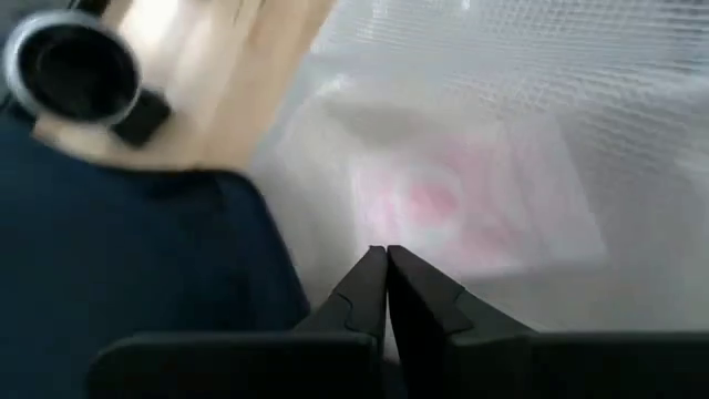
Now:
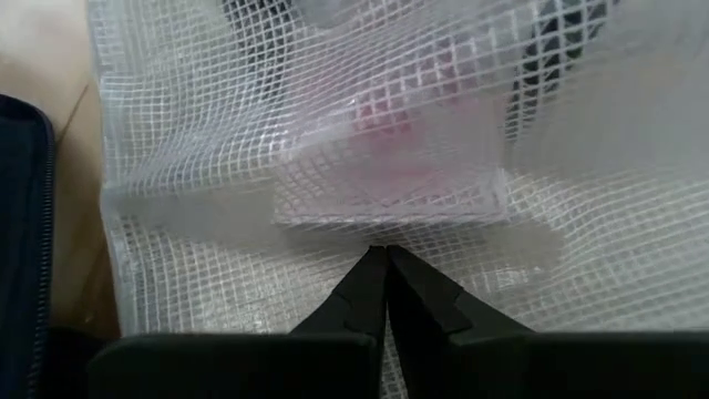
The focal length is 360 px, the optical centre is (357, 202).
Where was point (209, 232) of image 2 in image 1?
hidden
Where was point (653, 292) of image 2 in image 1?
out of view
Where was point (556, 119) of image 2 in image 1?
out of view
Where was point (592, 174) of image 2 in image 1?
out of view
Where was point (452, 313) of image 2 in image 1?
on the gripper
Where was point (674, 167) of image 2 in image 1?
out of view
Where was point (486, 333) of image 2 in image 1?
on the gripper
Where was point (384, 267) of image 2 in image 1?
on the gripper
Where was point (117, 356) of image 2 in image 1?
on the gripper
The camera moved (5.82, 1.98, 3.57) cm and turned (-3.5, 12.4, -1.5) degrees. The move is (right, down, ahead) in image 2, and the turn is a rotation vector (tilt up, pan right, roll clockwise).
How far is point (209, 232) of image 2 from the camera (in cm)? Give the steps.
Same point in image 1: hidden, so can't triangulate
Depth by eye ~ 11.3 cm
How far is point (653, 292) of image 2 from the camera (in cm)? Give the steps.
Same point in image 1: out of view, so can't triangulate
Depth by eye ~ 9.8 cm
